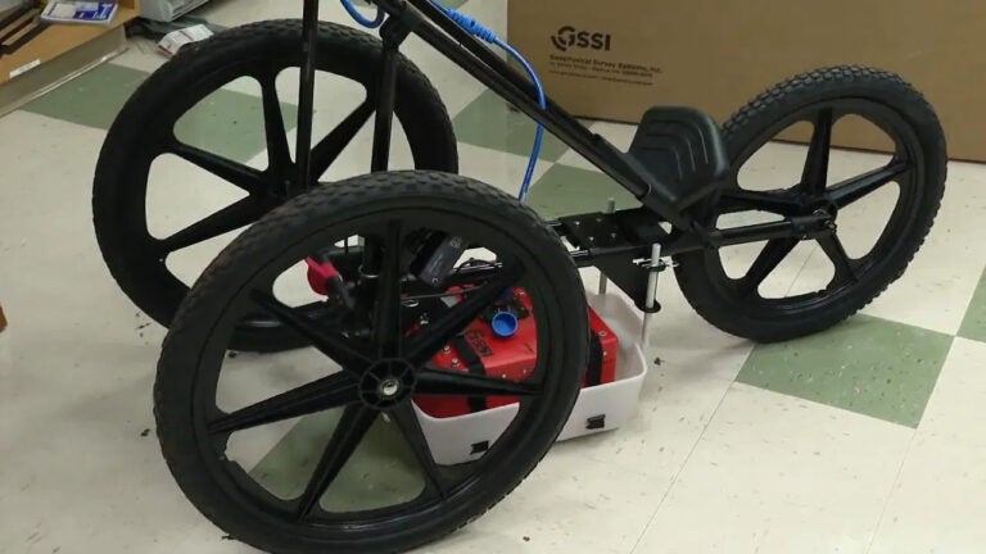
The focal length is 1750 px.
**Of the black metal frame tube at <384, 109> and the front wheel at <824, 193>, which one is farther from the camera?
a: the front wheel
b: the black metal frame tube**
a: the front wheel

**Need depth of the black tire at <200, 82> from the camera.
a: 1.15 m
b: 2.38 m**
b: 2.38 m

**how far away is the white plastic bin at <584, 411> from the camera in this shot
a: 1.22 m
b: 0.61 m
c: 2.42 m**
c: 2.42 m

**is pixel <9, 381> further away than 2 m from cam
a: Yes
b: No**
a: Yes

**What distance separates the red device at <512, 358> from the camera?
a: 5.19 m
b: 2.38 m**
b: 2.38 m

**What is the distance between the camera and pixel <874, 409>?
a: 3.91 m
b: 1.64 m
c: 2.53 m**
c: 2.53 m

